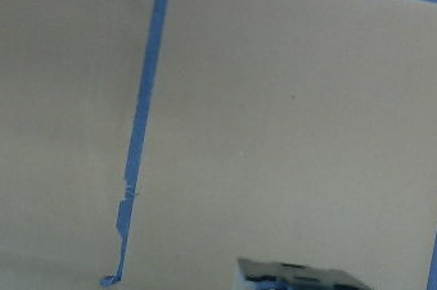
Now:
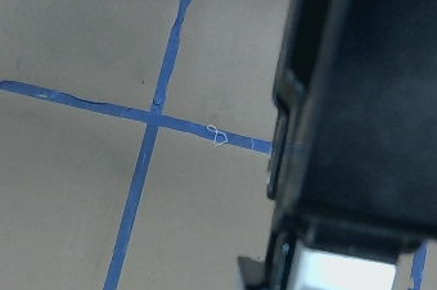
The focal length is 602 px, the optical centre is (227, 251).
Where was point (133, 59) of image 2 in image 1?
out of view
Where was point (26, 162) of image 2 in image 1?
[33, 7]
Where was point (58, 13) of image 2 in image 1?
out of view
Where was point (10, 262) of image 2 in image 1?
[30, 119]
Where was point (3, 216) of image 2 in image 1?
[16, 69]
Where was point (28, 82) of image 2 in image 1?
out of view
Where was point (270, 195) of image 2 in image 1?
moved
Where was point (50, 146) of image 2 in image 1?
out of view
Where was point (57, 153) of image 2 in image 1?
out of view
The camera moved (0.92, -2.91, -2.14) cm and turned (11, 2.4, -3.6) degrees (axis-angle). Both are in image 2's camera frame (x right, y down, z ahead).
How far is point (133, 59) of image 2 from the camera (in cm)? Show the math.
In image 1: out of view, so can't triangulate
Estimated depth ≈ 47.8 cm
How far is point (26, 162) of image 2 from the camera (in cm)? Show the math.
In image 1: (33, 7)
Lens distortion: small
Corrected for the turn = (33, 7) rotated by (-11, -2.4, 3.6) degrees = (28, 119)
Shift in y = 119 - 162 = -43 px
Pixels from centre = 119 - 251 = -132 px
Depth = (focal length * move down - pixels from centre * move ahead) / shift = (602 * (-2.91) - (-132) * (-2.14)) / (-43) = (-1751.82 - 282.48) / (-43) = -2034.3 / (-43) = 47.3 cm
